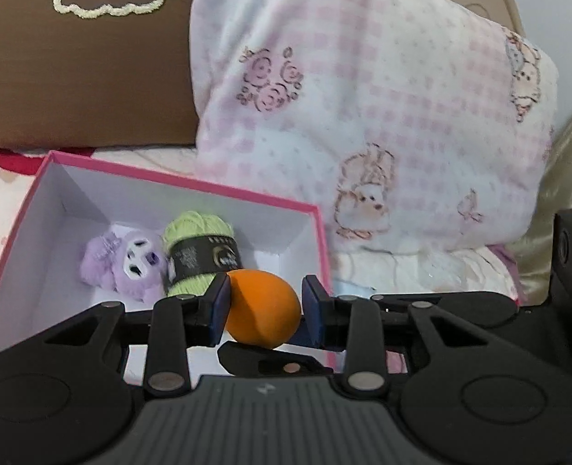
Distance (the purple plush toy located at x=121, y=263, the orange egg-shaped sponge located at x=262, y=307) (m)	0.222
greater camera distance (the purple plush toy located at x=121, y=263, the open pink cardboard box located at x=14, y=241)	purple plush toy
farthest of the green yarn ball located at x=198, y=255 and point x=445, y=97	point x=445, y=97
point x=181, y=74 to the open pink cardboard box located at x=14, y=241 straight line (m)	0.255
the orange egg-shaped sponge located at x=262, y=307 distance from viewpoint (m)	0.156
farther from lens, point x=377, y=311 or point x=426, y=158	point x=426, y=158
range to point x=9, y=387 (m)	0.047
